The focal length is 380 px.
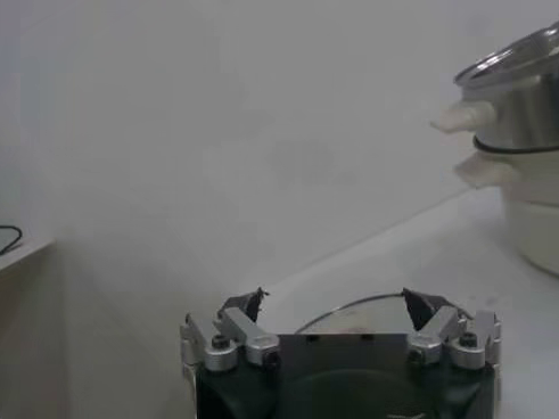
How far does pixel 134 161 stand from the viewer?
25.88 inches

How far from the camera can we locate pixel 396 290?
0.489 m

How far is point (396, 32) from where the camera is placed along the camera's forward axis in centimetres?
57.9

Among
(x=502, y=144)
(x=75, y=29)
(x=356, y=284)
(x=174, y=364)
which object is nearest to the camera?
(x=502, y=144)

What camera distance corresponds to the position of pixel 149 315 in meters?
0.746

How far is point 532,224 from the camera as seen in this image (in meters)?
0.339

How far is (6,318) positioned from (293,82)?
2.259 feet

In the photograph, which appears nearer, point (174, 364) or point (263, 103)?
point (263, 103)

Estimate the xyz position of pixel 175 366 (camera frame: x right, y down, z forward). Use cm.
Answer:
(-20.9, 31.9, 78.1)

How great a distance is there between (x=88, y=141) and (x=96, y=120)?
4.0 cm

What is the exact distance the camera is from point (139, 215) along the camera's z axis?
0.686m

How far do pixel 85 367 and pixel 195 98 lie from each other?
0.578 metres

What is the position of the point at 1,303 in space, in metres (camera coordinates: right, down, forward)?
(-0.514, 0.174, 0.739)

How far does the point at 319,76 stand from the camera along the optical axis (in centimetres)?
60.5

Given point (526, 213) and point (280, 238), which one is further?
point (280, 238)

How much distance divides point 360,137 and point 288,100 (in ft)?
0.444

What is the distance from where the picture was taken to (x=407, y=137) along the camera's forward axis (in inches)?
24.75

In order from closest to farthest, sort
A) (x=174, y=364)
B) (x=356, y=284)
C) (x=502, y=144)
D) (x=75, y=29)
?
1. (x=502, y=144)
2. (x=356, y=284)
3. (x=75, y=29)
4. (x=174, y=364)

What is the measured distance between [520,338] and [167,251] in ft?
1.883

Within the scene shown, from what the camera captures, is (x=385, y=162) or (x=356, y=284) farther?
(x=385, y=162)

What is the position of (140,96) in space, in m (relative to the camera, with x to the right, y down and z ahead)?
(-0.222, -0.182, 0.625)

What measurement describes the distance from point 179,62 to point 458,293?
1.731ft

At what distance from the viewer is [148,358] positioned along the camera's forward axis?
30.51 inches
